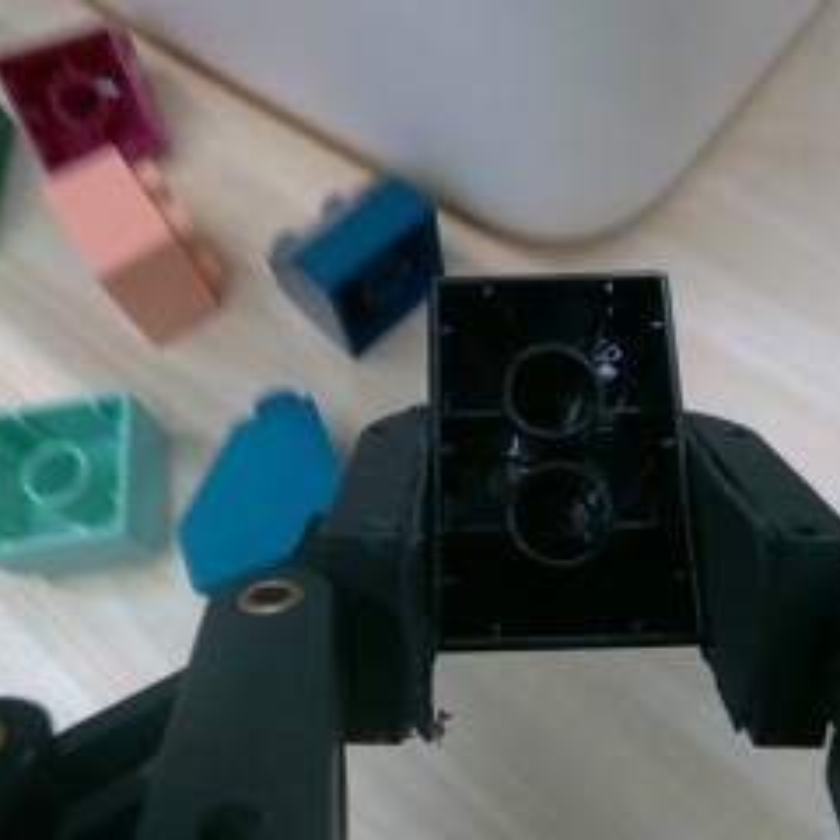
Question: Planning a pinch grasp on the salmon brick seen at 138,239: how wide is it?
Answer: 0.023 m

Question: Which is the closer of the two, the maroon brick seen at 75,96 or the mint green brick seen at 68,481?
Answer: the mint green brick

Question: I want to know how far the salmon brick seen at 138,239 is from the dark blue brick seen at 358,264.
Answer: 0.050 m

